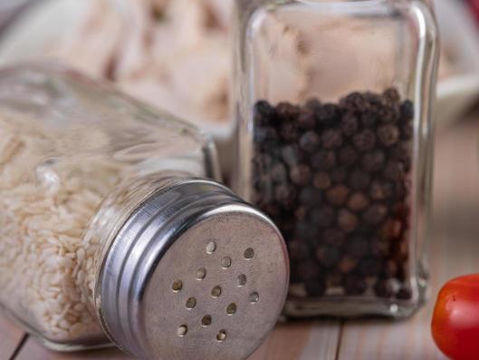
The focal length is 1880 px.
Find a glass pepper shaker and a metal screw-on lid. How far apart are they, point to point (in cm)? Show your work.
Glass pepper shaker: at (339, 77), depth ≈ 47.1 cm
Metal screw-on lid: at (193, 279), depth ≈ 43.6 cm
Difference across the image ≈ 5.7 cm
Depth difference = 47.1 - 43.6 = 3.5 cm
Straight-line distance = √(difference across the image² + depth difference²) = √(5.7² + 3.5²) = 6.7 cm
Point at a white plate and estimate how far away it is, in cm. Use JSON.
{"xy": [445, 3], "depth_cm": 60.2}
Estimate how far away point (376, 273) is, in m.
0.473
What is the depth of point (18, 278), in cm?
46.1
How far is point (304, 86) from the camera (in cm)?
47.1
